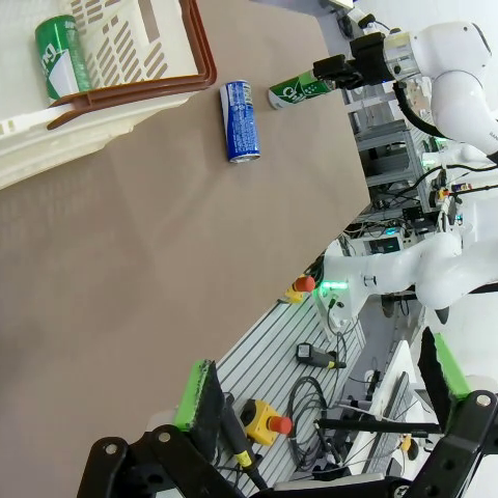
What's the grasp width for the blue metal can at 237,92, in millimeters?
49 millimeters.
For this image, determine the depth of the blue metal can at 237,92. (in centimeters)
57.5 centimeters.
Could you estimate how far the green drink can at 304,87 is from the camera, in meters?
0.674 meters.
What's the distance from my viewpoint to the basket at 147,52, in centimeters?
31.0 centimeters.
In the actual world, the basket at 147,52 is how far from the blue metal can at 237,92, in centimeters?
27.7 centimeters.
